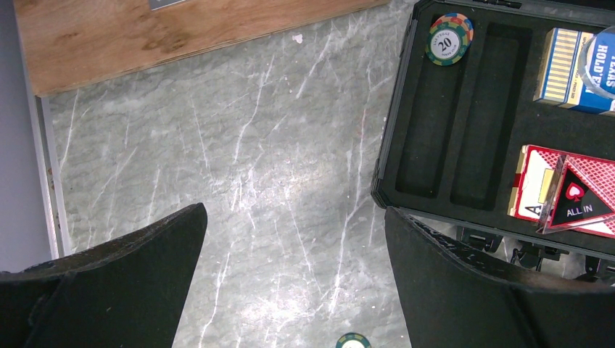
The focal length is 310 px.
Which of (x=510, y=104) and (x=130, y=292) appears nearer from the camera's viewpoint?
(x=130, y=292)

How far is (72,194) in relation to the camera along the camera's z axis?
0.386 m

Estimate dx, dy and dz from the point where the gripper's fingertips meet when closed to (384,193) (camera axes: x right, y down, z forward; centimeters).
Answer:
(7.9, -0.1, 14.6)

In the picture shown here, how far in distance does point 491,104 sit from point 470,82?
0.038 metres

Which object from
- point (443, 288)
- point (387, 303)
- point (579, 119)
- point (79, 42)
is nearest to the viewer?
point (443, 288)

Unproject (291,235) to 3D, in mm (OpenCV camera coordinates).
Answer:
(-18, 68, 358)

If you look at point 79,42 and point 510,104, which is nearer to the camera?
point 510,104

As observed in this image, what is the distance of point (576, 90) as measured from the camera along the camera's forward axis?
270 mm

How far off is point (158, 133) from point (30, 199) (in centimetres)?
20.3

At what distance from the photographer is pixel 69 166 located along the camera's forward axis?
387 millimetres

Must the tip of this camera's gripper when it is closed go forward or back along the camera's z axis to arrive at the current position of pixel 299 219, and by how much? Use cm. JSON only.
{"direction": "forward", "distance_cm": 20.8}

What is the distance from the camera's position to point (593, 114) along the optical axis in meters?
0.277

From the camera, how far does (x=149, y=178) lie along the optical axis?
1.234 ft

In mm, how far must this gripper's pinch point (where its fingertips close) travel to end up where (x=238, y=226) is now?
231

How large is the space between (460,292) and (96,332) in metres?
0.088

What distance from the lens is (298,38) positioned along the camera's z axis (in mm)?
361

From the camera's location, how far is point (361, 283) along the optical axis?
1.147 feet

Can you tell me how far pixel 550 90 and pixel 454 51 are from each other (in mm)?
89

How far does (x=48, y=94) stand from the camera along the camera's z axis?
15.08 inches

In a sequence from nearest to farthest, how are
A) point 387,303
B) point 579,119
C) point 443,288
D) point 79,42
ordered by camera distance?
point 443,288 → point 579,119 → point 387,303 → point 79,42

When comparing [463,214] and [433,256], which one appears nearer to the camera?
[433,256]

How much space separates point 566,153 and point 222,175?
1.120 ft

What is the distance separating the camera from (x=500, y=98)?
305 mm

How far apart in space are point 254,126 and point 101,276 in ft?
0.989

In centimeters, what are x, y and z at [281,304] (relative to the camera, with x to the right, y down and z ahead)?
(-2.9, 14.7, 35.8)

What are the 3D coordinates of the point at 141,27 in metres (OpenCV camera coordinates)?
(-0.194, -0.175, 0.365)

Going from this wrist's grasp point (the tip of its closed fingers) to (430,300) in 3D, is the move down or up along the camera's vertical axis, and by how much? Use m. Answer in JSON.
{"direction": "down", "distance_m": 0.020}
